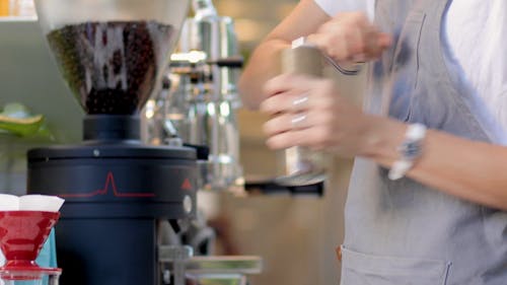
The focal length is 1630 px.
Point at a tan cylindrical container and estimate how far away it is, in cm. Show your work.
Pixel: (298, 155)
Endpoints: (299, 185), (303, 46)
Size in the image = √((303 − 299)² + (185 − 46)²) = 139 px
True size ≈ 17.7 cm
Distance from the camera = focal length × true size ÷ size in the image = 1630 × 17.7 ÷ 139 = 207.6 cm
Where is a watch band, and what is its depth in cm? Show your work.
Pixel: (409, 151)
Endpoints: (394, 180), (421, 124)
Size in the image = √((421 − 394)² + (180 − 124)²) = 62 px
True size ≈ 7.7 cm
Distance from the camera = focal length × true size ÷ size in the image = 1630 × 7.7 ÷ 62 = 202.4 cm
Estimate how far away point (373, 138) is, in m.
2.032
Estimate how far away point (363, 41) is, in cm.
213.7
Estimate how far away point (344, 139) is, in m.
2.011
